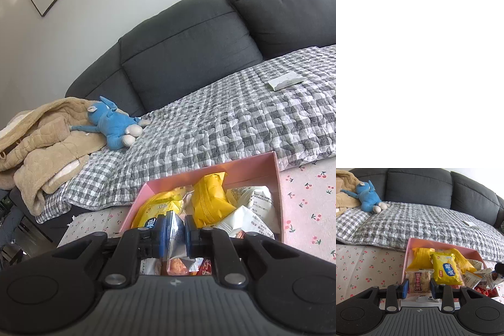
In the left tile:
Between the point at 29,73 and the point at 26,251, which is nearer the lens?
The point at 29,73 is closer.
What depth does the camera see the point at 209,58 at? Use inches.
Around 27.2 inches.
Can you measure the point at 234,85 to the point at 181,105? Use inches.
The distance is about 7.9 inches.
What distance separates the point at 106,63 from the camera? Use inches.
Roughly 37.1 inches from the viewpoint.
Figure out the depth difference between the point at 181,105 and the closer point at 234,85
Use inches.
by 4.8 inches
What distance is the point at 22,179 from the camera at? Use inches.
I'd estimate 29.1 inches.
